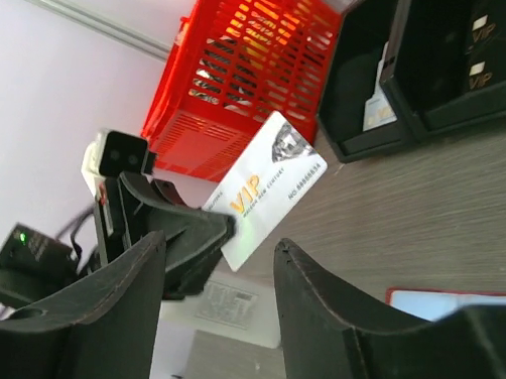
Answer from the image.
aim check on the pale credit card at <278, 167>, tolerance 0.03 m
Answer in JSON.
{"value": false}

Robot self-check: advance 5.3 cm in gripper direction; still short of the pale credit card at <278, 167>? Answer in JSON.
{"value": true}

